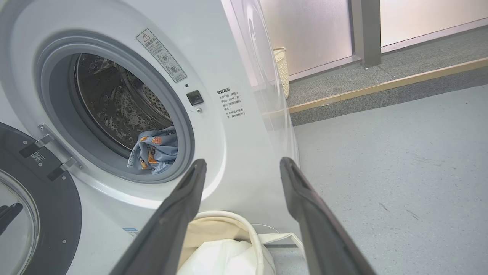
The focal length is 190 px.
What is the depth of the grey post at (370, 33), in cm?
88.4
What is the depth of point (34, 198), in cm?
38.4
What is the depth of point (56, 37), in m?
0.290
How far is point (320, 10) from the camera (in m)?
0.962
